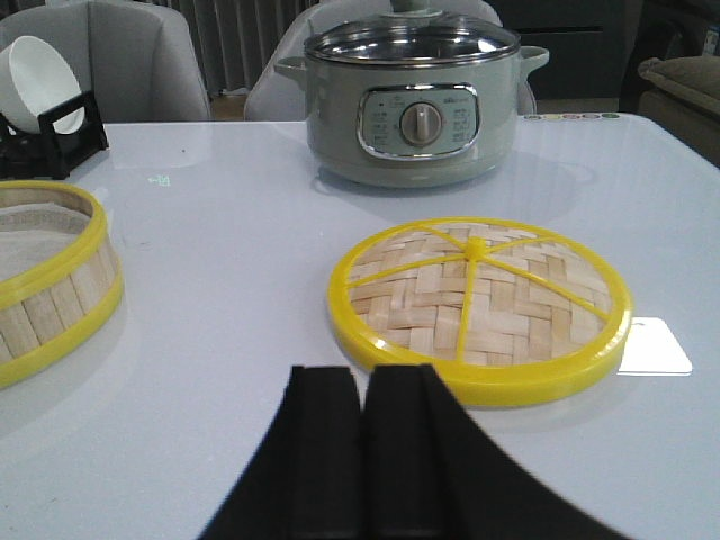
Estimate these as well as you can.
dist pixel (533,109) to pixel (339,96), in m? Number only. 0.441
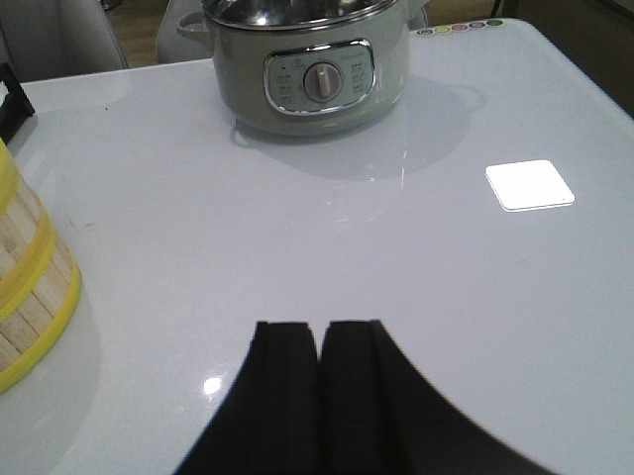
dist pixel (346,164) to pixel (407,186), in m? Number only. 0.079
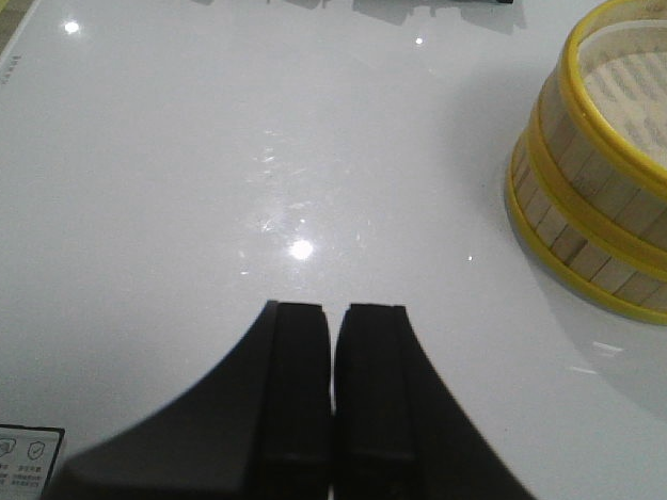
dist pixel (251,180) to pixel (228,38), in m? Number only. 0.190
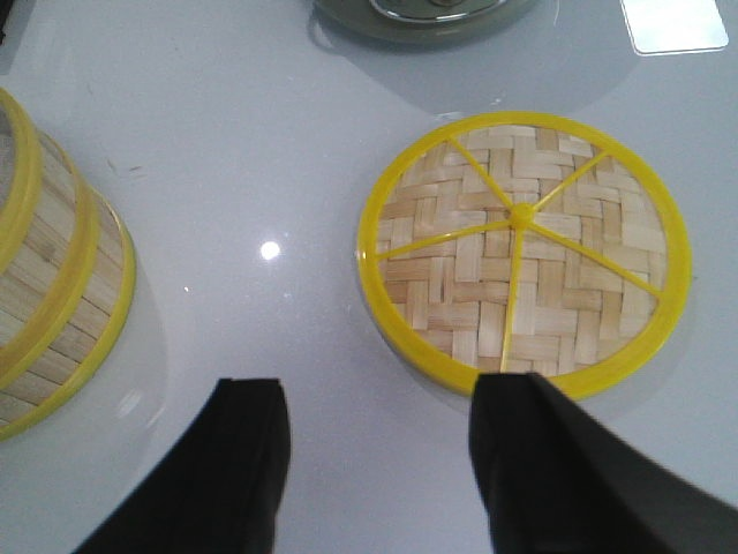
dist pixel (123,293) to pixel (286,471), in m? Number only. 0.333
